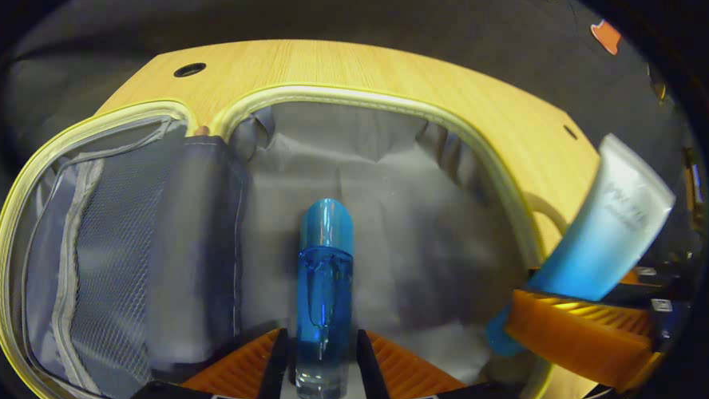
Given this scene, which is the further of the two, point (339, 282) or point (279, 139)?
point (279, 139)

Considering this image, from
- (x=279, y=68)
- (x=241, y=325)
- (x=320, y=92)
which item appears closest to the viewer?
(x=241, y=325)

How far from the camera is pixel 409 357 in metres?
0.100

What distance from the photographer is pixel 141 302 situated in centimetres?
10.5

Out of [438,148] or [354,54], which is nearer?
[438,148]

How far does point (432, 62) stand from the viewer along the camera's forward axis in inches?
18.41

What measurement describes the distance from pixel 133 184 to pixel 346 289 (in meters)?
0.189

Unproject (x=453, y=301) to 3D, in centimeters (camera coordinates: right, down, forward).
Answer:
(8.4, 9.0, 18.2)

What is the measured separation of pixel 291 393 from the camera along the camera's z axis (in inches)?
4.39

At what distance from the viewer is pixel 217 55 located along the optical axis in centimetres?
35.4

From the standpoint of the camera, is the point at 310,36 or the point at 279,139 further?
the point at 310,36

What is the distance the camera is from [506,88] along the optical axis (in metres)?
0.502

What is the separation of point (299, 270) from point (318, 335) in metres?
0.047

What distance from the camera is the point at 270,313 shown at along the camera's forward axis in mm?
146

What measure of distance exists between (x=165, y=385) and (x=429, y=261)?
0.656 feet

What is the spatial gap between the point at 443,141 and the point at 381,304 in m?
0.177

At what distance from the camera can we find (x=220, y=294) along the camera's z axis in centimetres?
11.4

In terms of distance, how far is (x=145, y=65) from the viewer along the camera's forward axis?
326 millimetres

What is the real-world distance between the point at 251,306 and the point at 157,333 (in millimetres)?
75

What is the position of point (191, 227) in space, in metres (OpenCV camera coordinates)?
(-0.082, 0.014, 0.109)

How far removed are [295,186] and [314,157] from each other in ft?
0.138

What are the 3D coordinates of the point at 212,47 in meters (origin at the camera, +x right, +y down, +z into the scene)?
(-0.267, -0.367, 0.374)

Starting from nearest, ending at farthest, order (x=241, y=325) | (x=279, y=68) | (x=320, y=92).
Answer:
(x=241, y=325), (x=320, y=92), (x=279, y=68)
